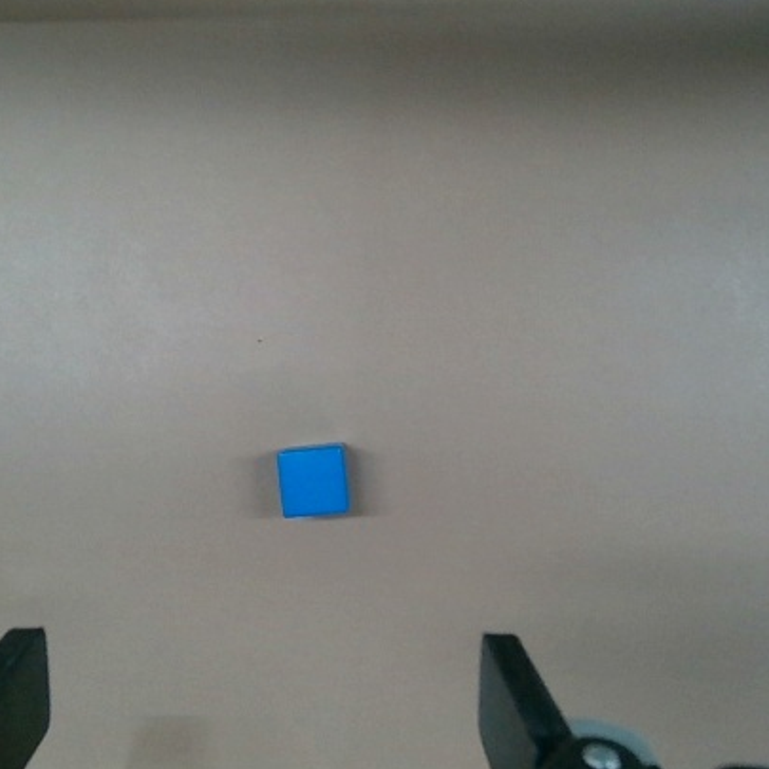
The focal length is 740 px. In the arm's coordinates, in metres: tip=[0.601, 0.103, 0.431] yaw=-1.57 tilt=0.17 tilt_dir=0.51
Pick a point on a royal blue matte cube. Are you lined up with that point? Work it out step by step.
Royal blue matte cube: at (312, 471)
Spot straight below the gripper: (345, 483)
Gap right in the image ≈ -0.025 m
Gap up in the image ≈ 0.009 m
Image right, in the arm's axes = (cos(yaw), sin(yaw)) = (cos(-1.57), sin(-1.57)) = (0.001, -1.000)
Image up, in the arm's axes = (-sin(yaw), cos(yaw)) = (1.000, 0.001)
Move = gap right × image right + gap up × image up = -0.025 × (0.001, -1.000) + 0.009 × (1.000, 0.001) = (0.009, 0.025) m
Target = tip + move = (0.601, 0.103) + (0.009, 0.025) = (0.610, 0.128) m
Distance to move = √(0.009² + 0.025²) = 0.027 m
Lined up (within 0.02 m)? 0.027 ≥ 0.02, so no
